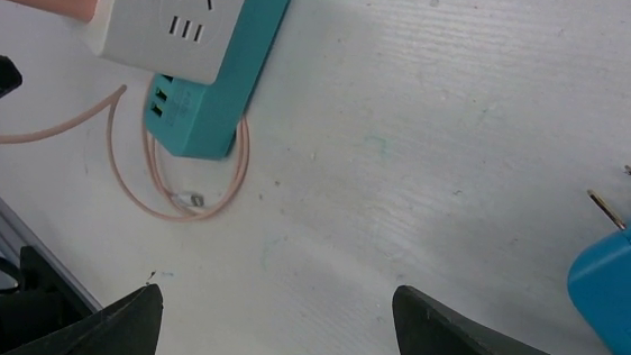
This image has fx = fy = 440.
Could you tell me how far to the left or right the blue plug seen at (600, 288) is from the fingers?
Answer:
Around 10.7 centimeters right.
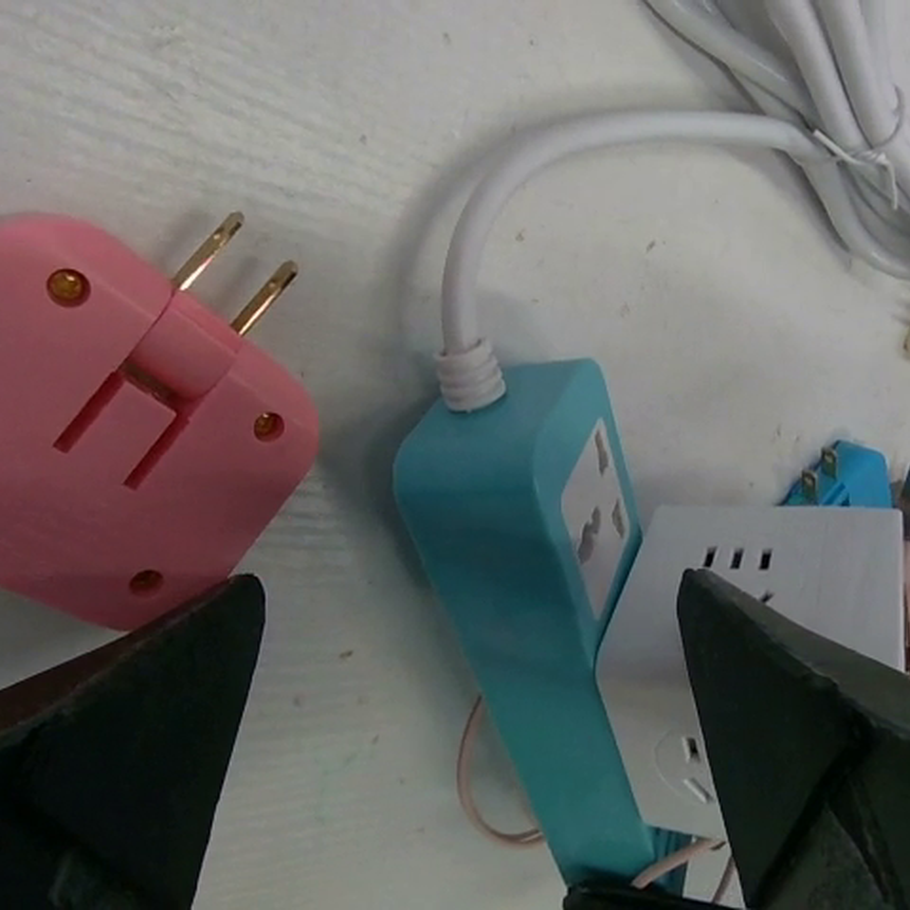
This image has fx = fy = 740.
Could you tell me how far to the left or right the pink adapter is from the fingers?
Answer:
Around 5.8 centimeters left.
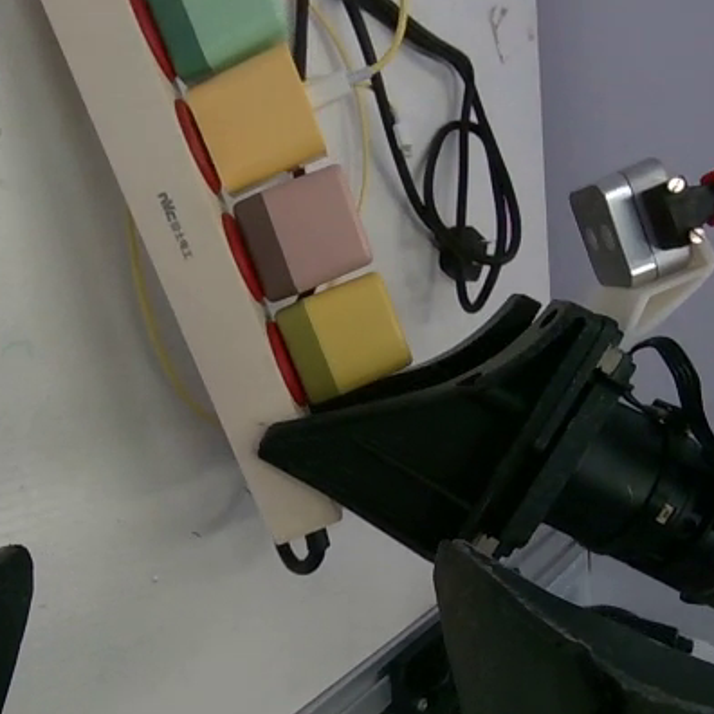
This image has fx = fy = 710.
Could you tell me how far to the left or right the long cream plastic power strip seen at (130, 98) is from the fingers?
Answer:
Around 4.0 centimeters left.
